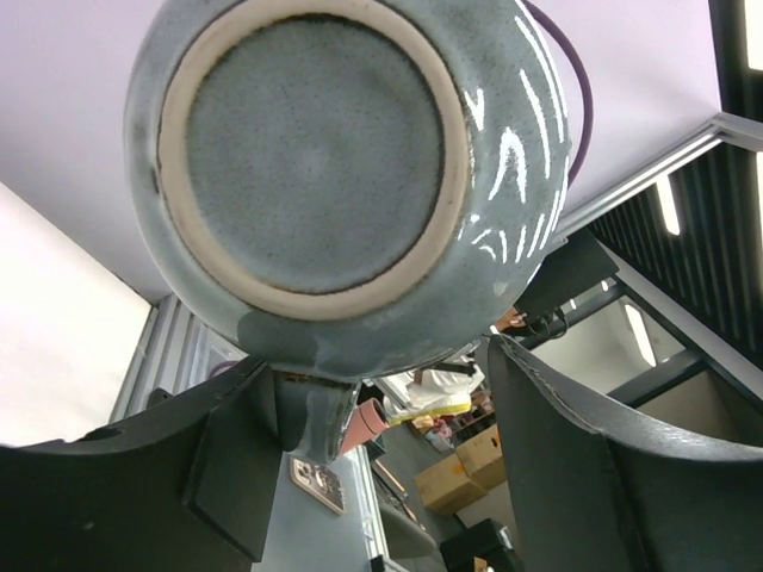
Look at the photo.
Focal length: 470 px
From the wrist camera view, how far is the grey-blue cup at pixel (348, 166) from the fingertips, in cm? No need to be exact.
8 cm.
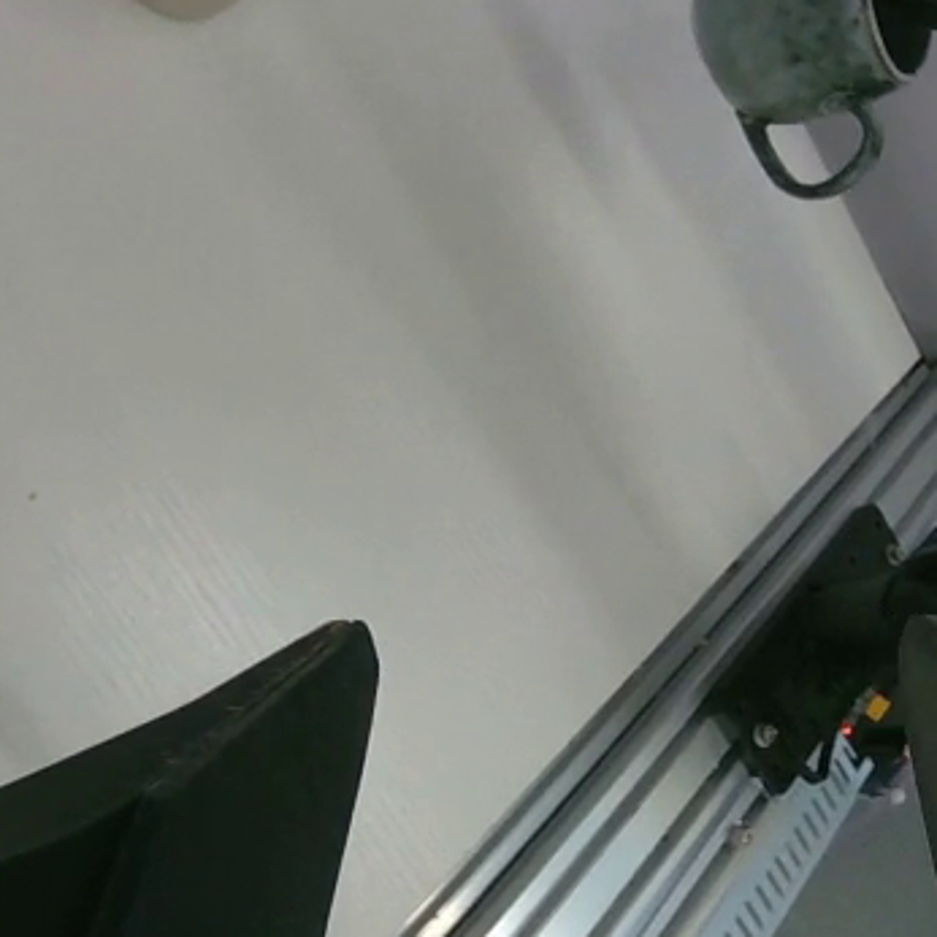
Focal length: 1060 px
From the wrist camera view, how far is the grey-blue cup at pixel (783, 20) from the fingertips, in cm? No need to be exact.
35 cm.
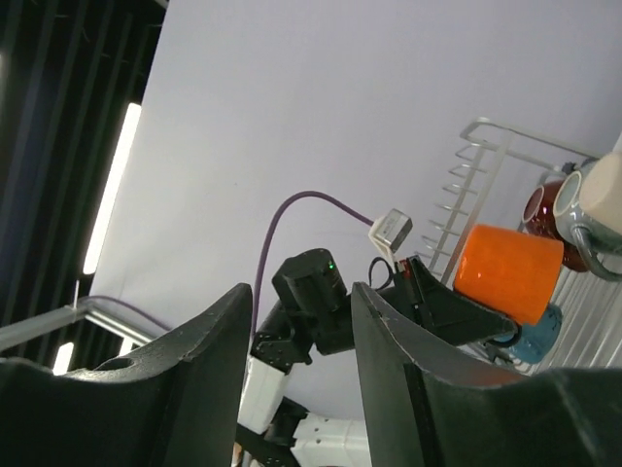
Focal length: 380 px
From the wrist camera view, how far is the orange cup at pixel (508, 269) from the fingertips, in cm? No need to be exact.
28 cm.
